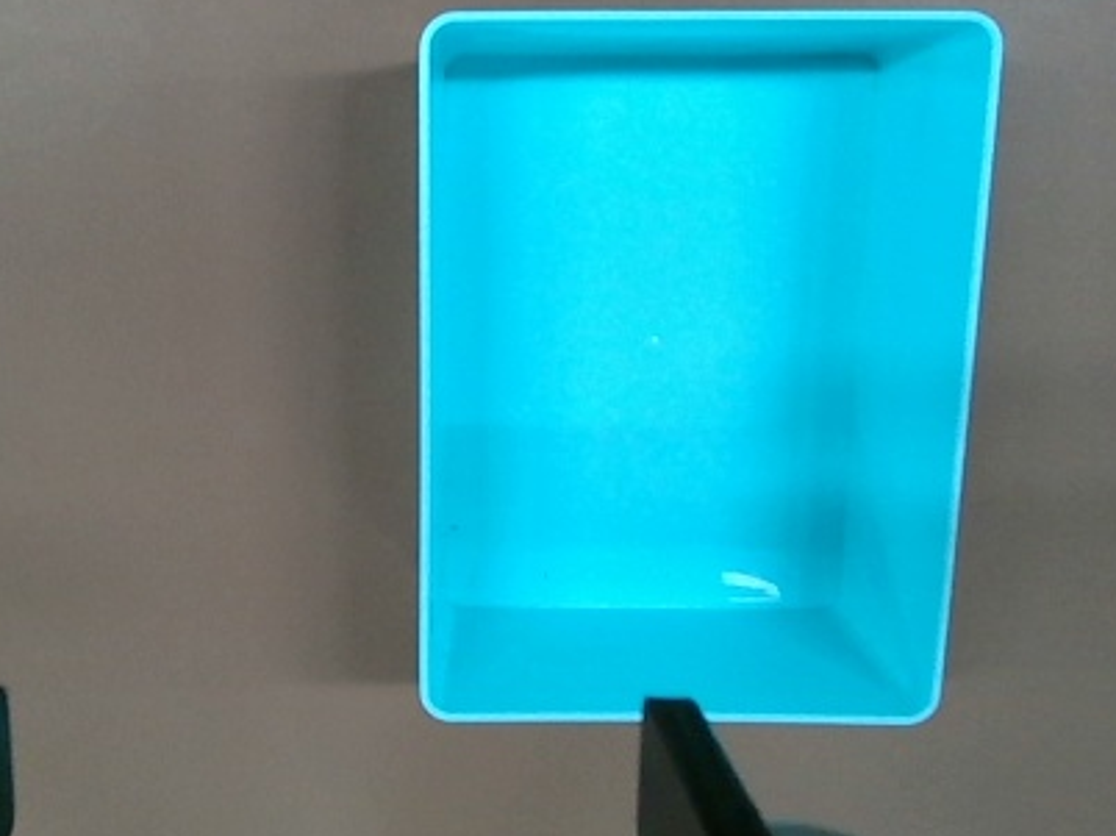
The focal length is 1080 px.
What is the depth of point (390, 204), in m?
0.553
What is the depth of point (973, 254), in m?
0.451
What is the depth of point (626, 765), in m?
0.600
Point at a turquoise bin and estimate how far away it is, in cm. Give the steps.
Location: (706, 223)
Edge pixels: (423, 368), (970, 368)
Span in pixels = 970 − 423 = 547 px
Physical span ≈ 25.6 cm
Distance = focal length × physical span / span in pixels = 1080 × 25.6 / 547 = 50.5 cm
